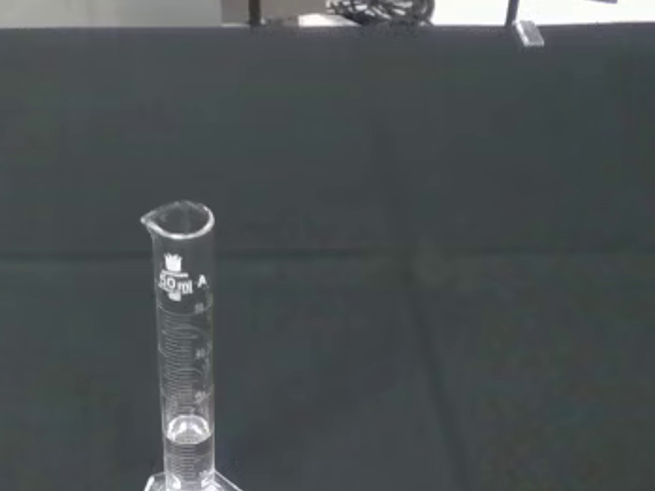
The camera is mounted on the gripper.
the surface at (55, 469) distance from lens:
0.624 m
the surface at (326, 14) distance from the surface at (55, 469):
1.888 m
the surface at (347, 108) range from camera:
0.951 m
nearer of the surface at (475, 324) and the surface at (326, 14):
the surface at (475, 324)
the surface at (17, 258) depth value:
0.770 m
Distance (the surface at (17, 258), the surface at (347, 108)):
0.314 m
